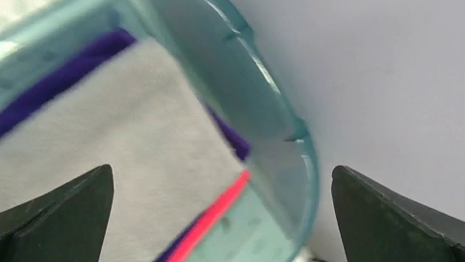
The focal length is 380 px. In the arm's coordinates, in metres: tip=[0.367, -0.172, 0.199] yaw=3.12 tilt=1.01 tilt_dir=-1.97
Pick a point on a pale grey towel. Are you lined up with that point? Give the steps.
Pale grey towel: at (133, 117)
Spot straight below the gripper: (126, 160)
Gap right in the picture ≈ 0.004 m
Gap up in the picture ≈ 0.030 m
Picture right, in the arm's axes = (cos(yaw), sin(yaw)) = (cos(3.12), sin(3.12)) = (-1.000, 0.022)
Picture up, in the arm's axes = (-sin(yaw), cos(yaw)) = (-0.022, -1.000)
Move = gap right · picture right + gap up · picture up = 0.004 · (-1.000, 0.022) + 0.030 · (-0.022, -1.000) = (-0.005, -0.030) m
Goal = tip + move = (0.367, -0.172) + (-0.005, -0.030) = (0.362, -0.202) m
Distance to move = √((-0.005)² + (-0.030)²) = 0.030 m
Lined up (within 0.02 m)? 0.030 ≥ 0.02, so no
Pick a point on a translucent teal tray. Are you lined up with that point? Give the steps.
Translucent teal tray: at (165, 4)
Spot straight below the gripper: (126, 160)
Gap right in the picture ≈ 0.025 m
Gap up in the picture ≈ 0.114 m
Picture right, in the arm's axes = (cos(yaw), sin(yaw)) = (cos(3.12), sin(3.12)) = (-1.000, 0.022)
Picture up, in the arm's axes = (-sin(yaw), cos(yaw)) = (-0.022, -1.000)
Move = gap right · picture right + gap up · picture up = 0.025 · (-1.000, 0.022) + 0.114 · (-0.022, -1.000) = (-0.028, -0.113) m
Goal = tip + move = (0.367, -0.172) + (-0.028, -0.113) = (0.339, -0.285) m
Distance to move = √((-0.028)² + (-0.113)²) = 0.116 m
Lined up (within 0.02 m)? 0.116 ≥ 0.02, so no
